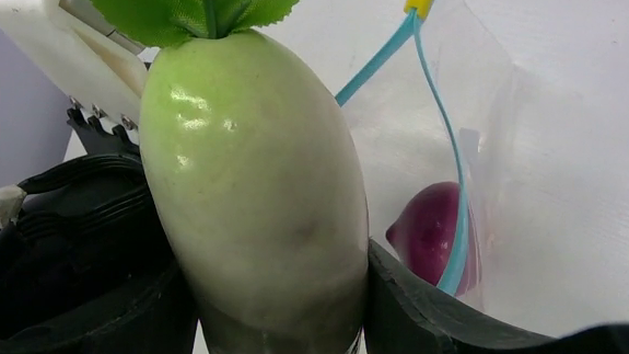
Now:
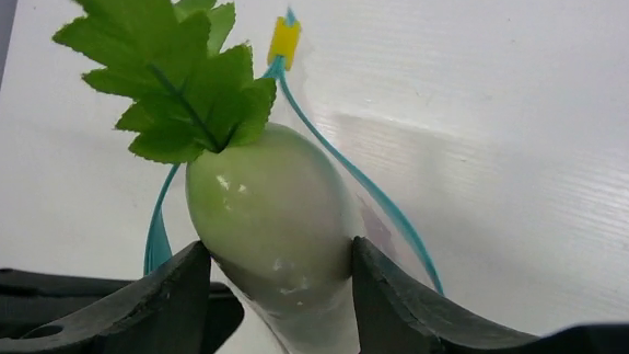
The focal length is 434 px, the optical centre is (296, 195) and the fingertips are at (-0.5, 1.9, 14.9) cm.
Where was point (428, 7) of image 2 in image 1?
[531, 2]
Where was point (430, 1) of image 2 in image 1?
out of view
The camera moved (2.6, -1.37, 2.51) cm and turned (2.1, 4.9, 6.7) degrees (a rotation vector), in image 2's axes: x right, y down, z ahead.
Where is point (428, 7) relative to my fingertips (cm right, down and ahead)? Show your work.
In image 1: (531, 2)
Lens distortion: too large to triangulate
Depth ≈ 30.8 cm
Right of the camera = (x - centre x) × depth / focal length = (428 - 296) × 30.8 / 434 = 9.4 cm
Down from the camera = (y - centre y) × depth / focal length = (7 - 195) × 30.8 / 434 = -13.3 cm
From the fingertips = (right, down, depth) - fingertips = (9.4, -13.3, 30.8) - (-0.5, 1.9, 14.9) = (9.9, -15.2, 15.9) cm
Would closing now pinch that exact spot? no
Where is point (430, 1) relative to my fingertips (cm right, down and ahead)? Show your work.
In image 1: out of view, so can't triangulate
Depth ≈ 30.8 cm
Right of the camera = (x - centre x) × depth / focal length = (430 - 296) × 30.8 / 434 = 9.5 cm
Down from the camera = (y - centre y) × depth / focal length = (1 - 195) × 30.8 / 434 = -13.8 cm
From the fingertips = (right, down, depth) - fingertips = (9.5, -13.8, 30.8) - (-0.5, 1.9, 14.9) = (10.0, -15.7, 15.9) cm
Would closing now pinch that exact spot? no
